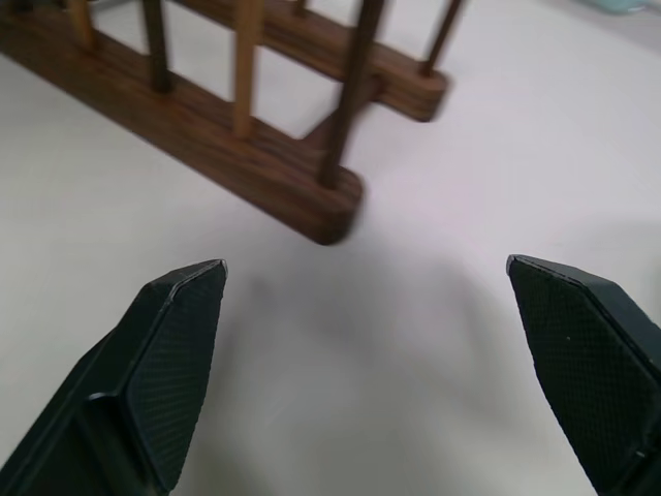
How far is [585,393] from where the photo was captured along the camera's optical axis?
0.072 meters

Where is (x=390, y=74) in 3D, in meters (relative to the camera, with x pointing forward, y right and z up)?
(0.201, 0.032, 0.086)

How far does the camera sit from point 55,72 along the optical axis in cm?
17.1

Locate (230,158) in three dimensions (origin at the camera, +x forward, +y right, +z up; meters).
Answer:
(0.147, -0.034, 0.032)

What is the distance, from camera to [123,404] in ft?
0.186

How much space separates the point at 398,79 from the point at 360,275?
10.9 centimetres

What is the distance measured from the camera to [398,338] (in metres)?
0.134

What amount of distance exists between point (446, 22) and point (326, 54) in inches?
2.34

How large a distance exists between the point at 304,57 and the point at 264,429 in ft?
0.600

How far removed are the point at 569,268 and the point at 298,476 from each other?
0.082 m

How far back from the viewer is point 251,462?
0.104 metres

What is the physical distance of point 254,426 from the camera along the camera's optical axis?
0.360 ft

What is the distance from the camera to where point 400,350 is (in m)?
0.131

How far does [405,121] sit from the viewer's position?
21.6 cm

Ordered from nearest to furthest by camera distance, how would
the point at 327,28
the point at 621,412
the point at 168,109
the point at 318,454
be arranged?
1. the point at 621,412
2. the point at 318,454
3. the point at 168,109
4. the point at 327,28

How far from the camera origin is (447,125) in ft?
0.727

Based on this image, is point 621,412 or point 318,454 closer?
point 621,412

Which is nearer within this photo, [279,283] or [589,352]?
[589,352]

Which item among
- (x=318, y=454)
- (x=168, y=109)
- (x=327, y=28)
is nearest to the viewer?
(x=318, y=454)

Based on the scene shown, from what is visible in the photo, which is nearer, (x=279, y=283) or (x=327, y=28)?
(x=279, y=283)

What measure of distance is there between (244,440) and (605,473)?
80mm

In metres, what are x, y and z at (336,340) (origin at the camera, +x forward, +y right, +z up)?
(0.131, 0.003, -0.030)

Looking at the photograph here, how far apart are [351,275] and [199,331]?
0.074 m
